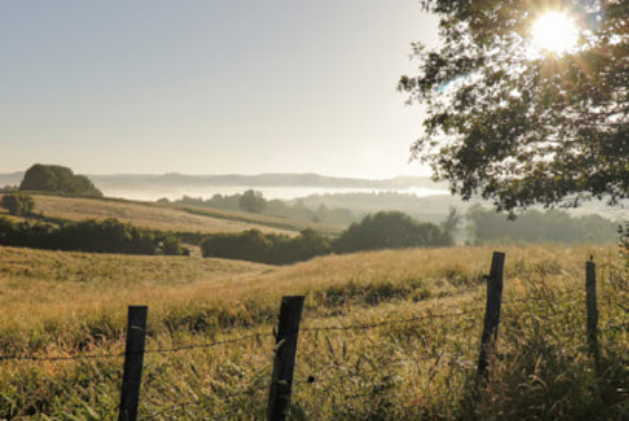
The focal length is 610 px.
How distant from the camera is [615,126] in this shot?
11.1 metres

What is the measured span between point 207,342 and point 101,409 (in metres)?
3.53

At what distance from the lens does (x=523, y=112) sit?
38.8 ft

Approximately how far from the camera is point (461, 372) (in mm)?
6529

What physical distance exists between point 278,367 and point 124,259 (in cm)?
4167

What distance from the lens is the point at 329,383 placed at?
633 cm

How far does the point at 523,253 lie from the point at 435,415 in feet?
59.8

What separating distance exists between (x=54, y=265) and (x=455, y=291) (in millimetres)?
27803

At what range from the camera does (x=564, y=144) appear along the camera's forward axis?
1166 cm

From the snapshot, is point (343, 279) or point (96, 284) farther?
point (96, 284)

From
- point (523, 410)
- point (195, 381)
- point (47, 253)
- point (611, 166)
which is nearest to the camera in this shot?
point (523, 410)

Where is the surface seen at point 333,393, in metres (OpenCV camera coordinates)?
(0.12, 1.76, 5.96)

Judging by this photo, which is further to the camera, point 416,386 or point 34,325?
point 34,325

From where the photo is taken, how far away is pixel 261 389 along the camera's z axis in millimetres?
5698

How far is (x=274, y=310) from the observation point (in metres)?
14.9

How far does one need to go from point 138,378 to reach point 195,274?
124 feet

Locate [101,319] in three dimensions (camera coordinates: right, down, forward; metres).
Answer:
(-4.78, 2.42, 12.83)

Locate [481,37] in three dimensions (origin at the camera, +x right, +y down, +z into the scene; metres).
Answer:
(2.91, -3.16, 11.83)

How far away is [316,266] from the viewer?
29.2m

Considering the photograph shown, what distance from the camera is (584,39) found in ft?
37.2

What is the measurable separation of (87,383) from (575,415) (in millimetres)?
5560

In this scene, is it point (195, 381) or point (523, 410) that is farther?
point (195, 381)

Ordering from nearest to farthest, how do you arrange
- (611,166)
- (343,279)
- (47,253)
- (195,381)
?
(195,381), (611,166), (343,279), (47,253)
